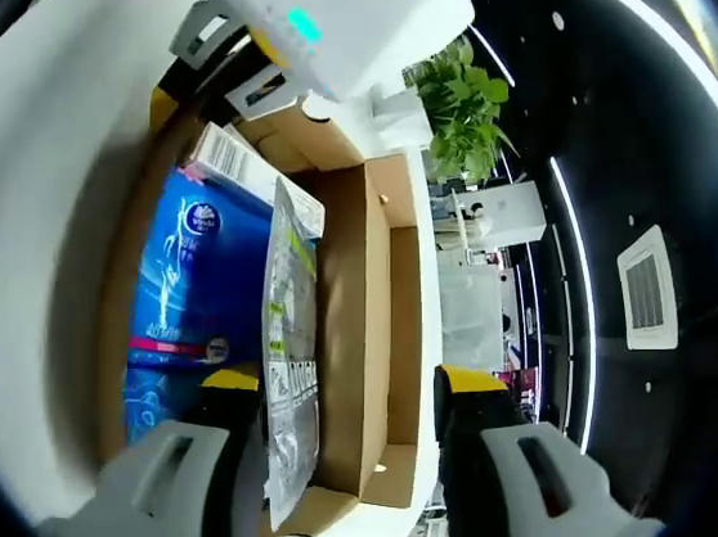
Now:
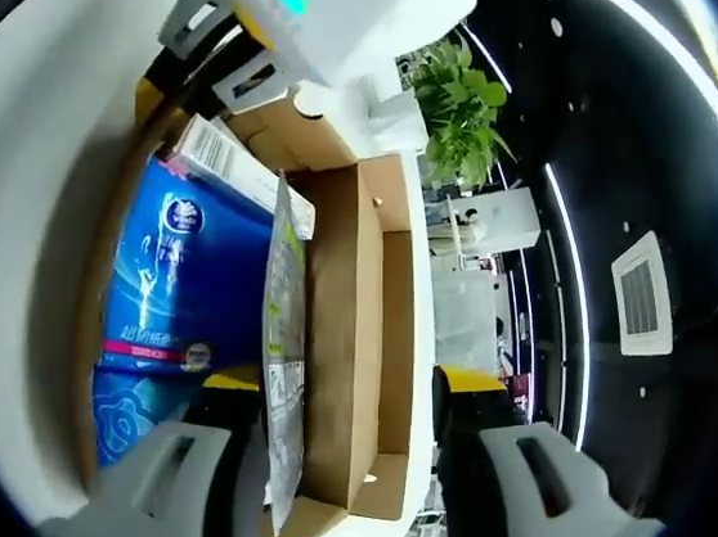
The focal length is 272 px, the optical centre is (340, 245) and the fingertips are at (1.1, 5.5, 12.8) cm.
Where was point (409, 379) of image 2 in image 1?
[417, 373]
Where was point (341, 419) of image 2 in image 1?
[353, 411]
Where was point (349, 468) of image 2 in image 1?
[360, 458]
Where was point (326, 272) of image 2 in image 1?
[339, 269]
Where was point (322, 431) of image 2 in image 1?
[335, 422]
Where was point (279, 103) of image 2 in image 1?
[289, 110]
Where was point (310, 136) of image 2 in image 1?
[319, 138]
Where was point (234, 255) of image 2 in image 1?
[249, 253]
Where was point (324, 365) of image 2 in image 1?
[337, 360]
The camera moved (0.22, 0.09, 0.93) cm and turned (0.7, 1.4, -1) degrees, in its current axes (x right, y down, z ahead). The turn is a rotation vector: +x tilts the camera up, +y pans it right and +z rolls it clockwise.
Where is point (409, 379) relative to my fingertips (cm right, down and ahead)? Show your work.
In image 1: (417, 373)
Lens distortion: too large to triangulate
Estimated depth ≈ 29.9 cm
Right of the camera ≈ 8.6 cm
Down from the camera ≈ 16.6 cm
Offset = (right, down, depth) − fingertips = (8.6, 16.6, 29.9) − (1.1, 5.5, 12.8) = (7.5, 11.1, 17.1) cm
Between the fingers? no
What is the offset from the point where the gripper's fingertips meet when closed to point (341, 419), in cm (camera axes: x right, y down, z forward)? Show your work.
In image 1: (353, 411)
Lens distortion: too large to triangulate
Estimated depth ≈ 16.8 cm
Right of the camera ≈ 0.1 cm
Down from the camera ≈ 12.6 cm
Offset = (right, down, depth) − fingertips = (0.1, 12.6, 16.8) − (1.1, 5.5, 12.8) = (-1.0, 7.1, 4.0) cm
Between the fingers? no
